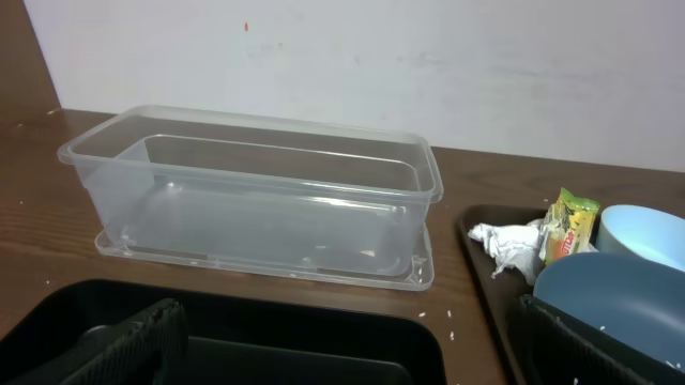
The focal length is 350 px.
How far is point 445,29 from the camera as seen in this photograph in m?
0.523

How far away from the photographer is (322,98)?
589 mm

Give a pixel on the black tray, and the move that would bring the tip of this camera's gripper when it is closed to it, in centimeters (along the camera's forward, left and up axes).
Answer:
(322, 322), offset (15.3, 1.5, -5.9)

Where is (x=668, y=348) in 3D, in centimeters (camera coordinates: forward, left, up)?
(28.3, -26.6, -12.7)

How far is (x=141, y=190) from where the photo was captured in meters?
0.303

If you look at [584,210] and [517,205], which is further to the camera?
[517,205]

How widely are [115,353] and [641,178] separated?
744 millimetres

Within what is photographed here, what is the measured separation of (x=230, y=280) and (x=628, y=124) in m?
0.670

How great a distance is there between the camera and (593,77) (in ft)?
1.790

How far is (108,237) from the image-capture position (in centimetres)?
34.1

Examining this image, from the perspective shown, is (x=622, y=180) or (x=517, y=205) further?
(x=622, y=180)

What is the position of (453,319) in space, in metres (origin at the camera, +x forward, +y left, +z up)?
(0.300, -0.094, -0.109)

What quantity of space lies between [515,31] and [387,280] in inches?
17.19

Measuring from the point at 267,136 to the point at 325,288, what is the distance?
183mm

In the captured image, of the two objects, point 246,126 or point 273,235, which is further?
point 246,126

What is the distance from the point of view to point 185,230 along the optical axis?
32.2cm

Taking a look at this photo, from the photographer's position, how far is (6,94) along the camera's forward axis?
0.538m

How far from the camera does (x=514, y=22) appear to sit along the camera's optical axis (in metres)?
0.514
